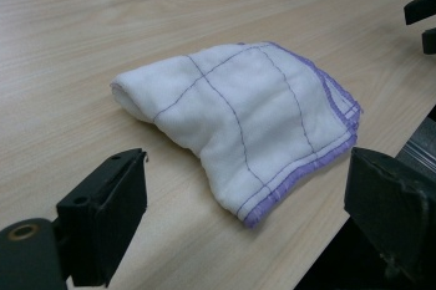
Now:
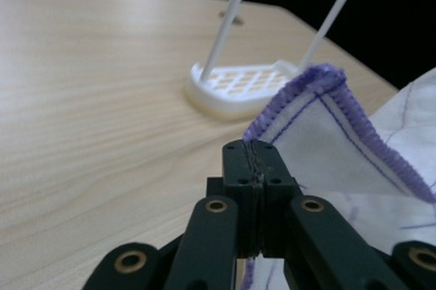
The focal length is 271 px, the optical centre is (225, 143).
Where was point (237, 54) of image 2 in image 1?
out of view
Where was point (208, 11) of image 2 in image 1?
out of view
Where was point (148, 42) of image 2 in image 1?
out of view
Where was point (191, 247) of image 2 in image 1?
on the gripper
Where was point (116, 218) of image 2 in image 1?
[34, 44]
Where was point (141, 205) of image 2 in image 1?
[57, 38]
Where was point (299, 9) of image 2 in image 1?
out of view
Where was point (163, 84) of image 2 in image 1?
out of view
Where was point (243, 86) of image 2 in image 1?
out of view
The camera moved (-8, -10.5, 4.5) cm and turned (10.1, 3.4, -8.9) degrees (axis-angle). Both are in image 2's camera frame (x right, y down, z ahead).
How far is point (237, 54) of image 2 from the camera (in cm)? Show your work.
In image 1: out of view, so can't triangulate
Estimated depth ~ 38.4 cm
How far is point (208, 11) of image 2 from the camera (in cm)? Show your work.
In image 1: out of view, so can't triangulate
Estimated depth ~ 46.3 cm
